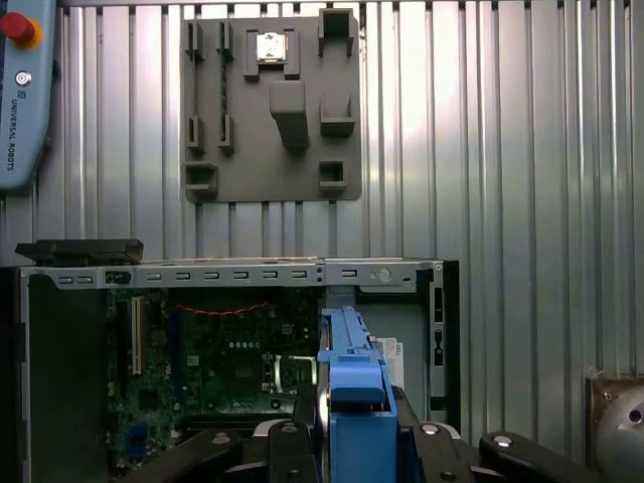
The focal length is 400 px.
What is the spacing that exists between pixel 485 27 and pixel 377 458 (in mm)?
512

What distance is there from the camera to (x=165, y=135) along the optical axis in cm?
47.2

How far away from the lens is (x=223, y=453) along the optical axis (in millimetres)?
100

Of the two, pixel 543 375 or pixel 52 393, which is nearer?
pixel 52 393

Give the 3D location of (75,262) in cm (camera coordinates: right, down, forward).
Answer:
(-19.6, 1.2, 31.4)

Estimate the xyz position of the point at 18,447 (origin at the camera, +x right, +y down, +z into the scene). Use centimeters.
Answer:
(-23.3, 15.4, 30.2)

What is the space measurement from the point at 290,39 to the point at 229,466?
1.509ft

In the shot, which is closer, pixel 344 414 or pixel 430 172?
pixel 344 414

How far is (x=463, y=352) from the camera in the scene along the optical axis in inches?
18.40

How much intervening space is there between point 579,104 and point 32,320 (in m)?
0.604

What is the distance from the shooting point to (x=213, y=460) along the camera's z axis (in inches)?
3.86

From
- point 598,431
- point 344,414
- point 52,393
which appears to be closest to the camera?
point 344,414

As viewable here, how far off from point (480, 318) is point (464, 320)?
0.019 meters

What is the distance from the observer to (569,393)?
466 millimetres

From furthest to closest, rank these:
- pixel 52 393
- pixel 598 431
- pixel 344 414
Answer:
pixel 598 431 → pixel 52 393 → pixel 344 414

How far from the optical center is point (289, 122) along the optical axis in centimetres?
35.7

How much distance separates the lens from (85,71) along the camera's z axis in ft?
1.556

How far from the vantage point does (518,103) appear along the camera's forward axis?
47.0 cm

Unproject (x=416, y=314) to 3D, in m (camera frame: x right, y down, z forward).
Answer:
(0.074, 0.053, 0.312)

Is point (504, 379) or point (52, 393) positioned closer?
point (52, 393)

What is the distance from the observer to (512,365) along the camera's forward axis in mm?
466

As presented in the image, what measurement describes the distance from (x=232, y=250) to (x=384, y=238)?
17.9cm

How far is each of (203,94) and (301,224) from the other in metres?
0.190
